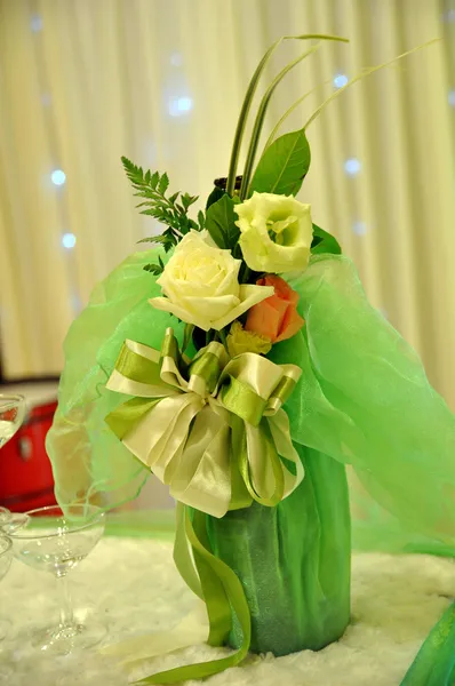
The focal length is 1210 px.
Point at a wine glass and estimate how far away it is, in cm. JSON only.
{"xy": [58, 558], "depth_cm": 108.1}
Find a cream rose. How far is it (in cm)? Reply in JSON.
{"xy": [205, 285], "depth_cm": 94.1}
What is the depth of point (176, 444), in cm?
97.7
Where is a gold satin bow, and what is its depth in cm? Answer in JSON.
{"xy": [207, 424], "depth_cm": 99.2}
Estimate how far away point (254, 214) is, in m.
0.938
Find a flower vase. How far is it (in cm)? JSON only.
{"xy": [293, 561], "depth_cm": 102.2}
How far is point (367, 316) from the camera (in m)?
1.013
